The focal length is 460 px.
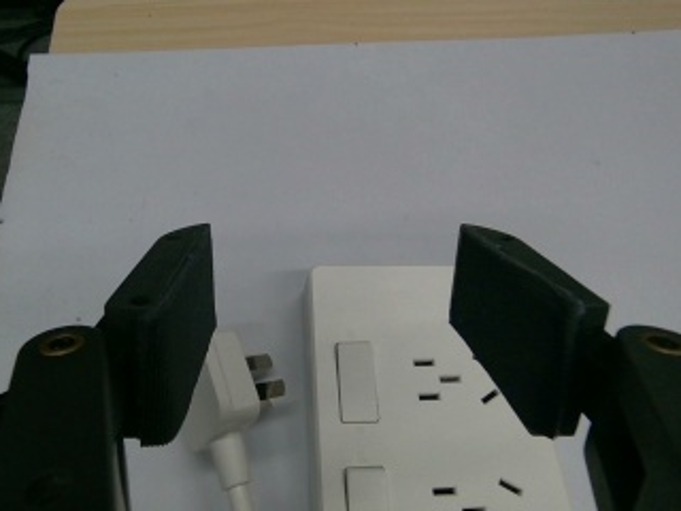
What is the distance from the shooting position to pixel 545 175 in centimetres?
26.4

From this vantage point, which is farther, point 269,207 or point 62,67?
point 62,67

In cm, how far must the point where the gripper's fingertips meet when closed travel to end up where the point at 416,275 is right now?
9.0

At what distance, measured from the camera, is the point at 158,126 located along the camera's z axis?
0.249m

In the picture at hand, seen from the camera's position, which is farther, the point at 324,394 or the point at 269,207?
the point at 269,207

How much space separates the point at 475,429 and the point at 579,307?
4.21 inches

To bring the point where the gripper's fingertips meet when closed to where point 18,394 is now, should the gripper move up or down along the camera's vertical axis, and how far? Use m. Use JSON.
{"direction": "down", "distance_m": 0.017}

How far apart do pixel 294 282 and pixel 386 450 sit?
0.280ft

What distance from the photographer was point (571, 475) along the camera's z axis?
18.9 centimetres

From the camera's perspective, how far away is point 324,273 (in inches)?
7.57

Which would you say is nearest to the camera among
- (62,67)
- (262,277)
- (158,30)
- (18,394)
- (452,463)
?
(18,394)

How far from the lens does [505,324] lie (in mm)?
94

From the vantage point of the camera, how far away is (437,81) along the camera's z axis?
0.954 ft

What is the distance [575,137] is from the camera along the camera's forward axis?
0.922 feet

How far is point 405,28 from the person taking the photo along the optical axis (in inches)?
13.30

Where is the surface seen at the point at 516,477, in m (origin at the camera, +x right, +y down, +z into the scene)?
(0.060, 0.076, 0.163)

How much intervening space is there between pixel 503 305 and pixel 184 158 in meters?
0.197

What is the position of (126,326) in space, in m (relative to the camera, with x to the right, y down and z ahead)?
(-0.034, 0.011, 0.071)

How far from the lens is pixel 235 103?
0.264 meters

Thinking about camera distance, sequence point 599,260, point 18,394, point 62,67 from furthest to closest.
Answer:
point 62,67
point 599,260
point 18,394

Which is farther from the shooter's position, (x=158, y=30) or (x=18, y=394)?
(x=158, y=30)

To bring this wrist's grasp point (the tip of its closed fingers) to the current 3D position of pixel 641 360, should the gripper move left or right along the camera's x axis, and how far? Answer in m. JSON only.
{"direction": "right", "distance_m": 0.043}

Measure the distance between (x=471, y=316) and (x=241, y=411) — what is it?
0.089 metres

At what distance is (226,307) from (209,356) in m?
0.050

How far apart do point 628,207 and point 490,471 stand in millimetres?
174

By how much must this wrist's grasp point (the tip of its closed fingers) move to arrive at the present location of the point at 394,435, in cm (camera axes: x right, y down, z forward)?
(1.8, 6.1, 5.2)

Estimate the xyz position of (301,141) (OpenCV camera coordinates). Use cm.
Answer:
(-2.2, -6.3, 25.6)
